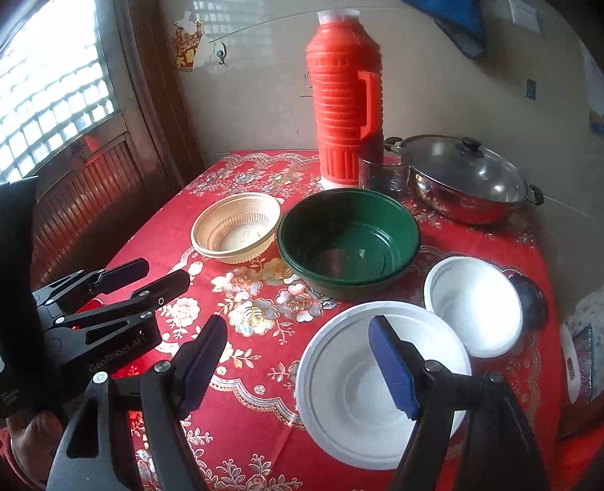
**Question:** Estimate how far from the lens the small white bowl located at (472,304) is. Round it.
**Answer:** 24 centimetres

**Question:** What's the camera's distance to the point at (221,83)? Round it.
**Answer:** 57 centimetres

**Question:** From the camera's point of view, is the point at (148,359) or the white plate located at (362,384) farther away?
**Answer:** the point at (148,359)

